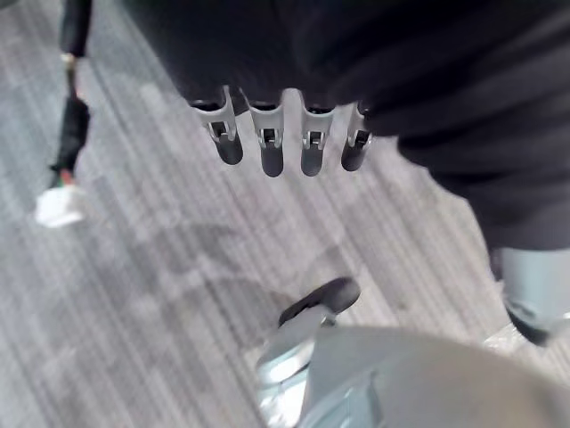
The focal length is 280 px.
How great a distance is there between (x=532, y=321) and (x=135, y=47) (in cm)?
79.6

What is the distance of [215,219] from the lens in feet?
1.96

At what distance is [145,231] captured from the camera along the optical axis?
23.20 inches

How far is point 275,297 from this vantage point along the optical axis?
0.59 m

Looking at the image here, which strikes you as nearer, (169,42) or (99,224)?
(169,42)

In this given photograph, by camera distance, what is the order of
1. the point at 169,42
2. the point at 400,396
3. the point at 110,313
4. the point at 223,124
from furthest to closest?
the point at 110,313 → the point at 400,396 → the point at 223,124 → the point at 169,42

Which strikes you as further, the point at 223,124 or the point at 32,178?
the point at 32,178

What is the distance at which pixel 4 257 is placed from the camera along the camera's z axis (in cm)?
57.4

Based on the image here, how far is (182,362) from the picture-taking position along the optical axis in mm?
567

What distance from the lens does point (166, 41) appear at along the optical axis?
0.07m

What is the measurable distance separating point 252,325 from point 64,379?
38.8 cm

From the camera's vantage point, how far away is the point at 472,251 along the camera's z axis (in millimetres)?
611

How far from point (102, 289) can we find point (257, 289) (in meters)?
0.32

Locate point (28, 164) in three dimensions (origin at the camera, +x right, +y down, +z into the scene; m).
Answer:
(-0.560, -0.140, 0.591)

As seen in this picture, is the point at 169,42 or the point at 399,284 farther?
the point at 399,284

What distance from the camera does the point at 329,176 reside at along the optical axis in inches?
24.26

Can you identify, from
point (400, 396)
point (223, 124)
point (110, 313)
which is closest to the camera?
point (223, 124)

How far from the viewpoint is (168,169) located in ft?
1.96

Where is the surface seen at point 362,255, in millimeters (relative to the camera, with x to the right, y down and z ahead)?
(154, 55, 602)

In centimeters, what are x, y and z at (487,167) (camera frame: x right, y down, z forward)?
(4.4, -1.4, 6.2)

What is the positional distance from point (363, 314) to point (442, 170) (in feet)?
1.84

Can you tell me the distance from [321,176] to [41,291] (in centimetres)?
62.8
